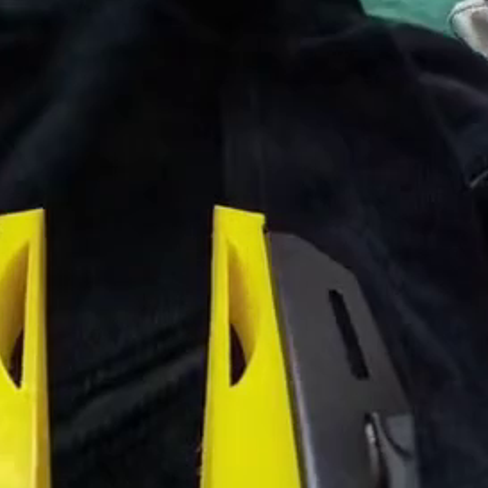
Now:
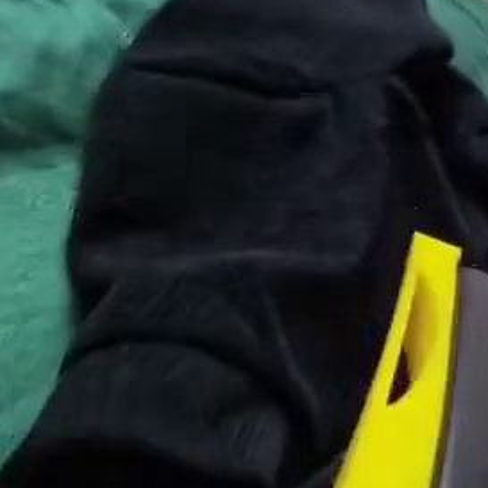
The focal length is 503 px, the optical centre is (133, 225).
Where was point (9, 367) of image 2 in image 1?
out of view
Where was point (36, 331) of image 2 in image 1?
out of view
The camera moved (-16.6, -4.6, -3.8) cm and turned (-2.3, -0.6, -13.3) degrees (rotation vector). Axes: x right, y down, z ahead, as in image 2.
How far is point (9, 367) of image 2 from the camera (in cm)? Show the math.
Same point in image 1: out of view, so can't triangulate
Depth ≈ 24.0 cm
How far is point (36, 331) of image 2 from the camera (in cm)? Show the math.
Same point in image 1: out of view, so can't triangulate
Depth ≈ 25.5 cm
